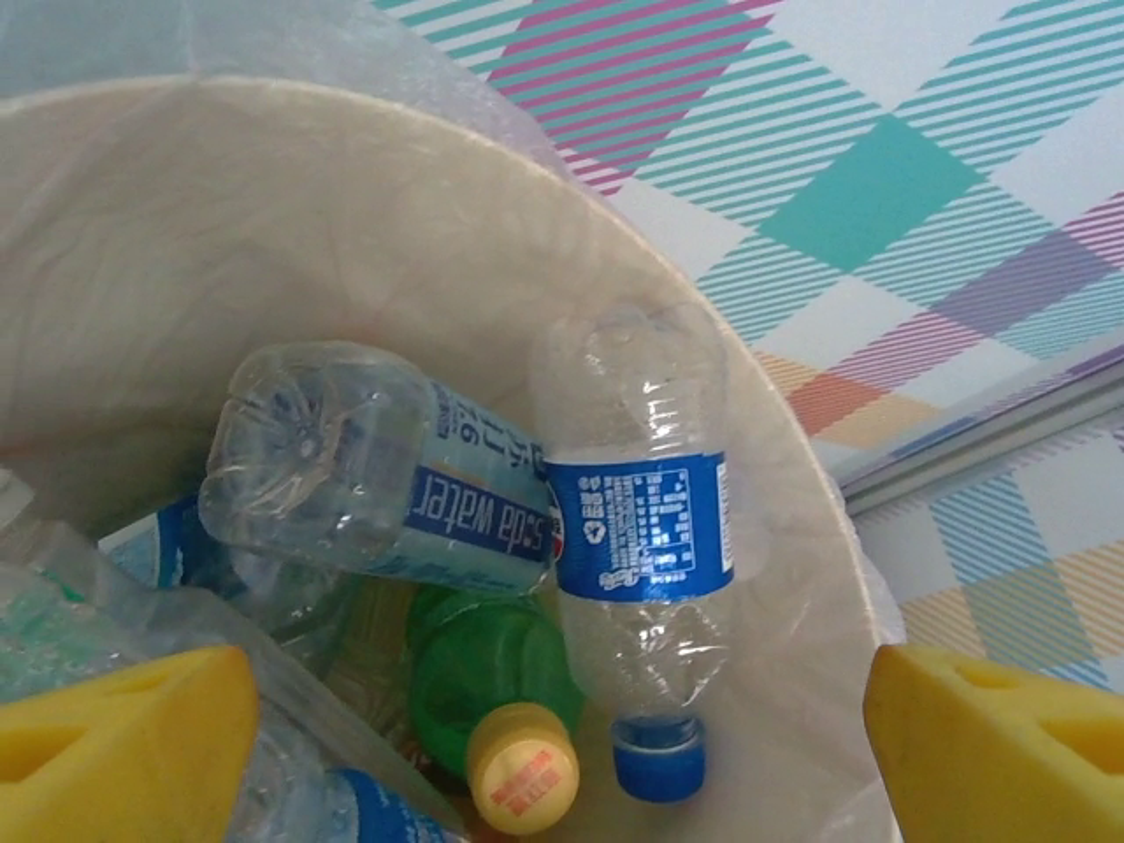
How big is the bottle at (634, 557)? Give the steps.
Physical size ≈ 16.0 cm
Edge pixels: (626, 306), (643, 799)
Size in the image = √((643 − 626)² + (799 − 306)²) = 493 px
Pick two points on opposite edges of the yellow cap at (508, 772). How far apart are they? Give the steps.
Physical size ≈ 2.8 cm
Edge pixels: (471, 785), (572, 751)
Size in the image = √((572 − 471)² + (785 − 751)²) = 107 px
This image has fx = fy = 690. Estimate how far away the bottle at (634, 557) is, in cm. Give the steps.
Distance = focal length × physical size / size in the image = 690 × 16.0 / 493 = 22.4 cm
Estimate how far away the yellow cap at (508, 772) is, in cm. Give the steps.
Distance = focal length × physical size / size in the image = 690 × 2.8 / 107 = 18.1 cm
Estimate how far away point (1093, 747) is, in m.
0.07
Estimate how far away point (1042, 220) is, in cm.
40.5
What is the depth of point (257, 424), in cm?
18.1
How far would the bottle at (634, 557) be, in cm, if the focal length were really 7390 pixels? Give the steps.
Distance = focal length × physical size / size in the image = 7390 × 16.0 / 493 = 239.8 cm
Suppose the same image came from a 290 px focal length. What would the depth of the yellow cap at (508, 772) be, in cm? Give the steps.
Distance = focal length × physical size / size in the image = 290 × 2.8 / 107 = 7.6 cm
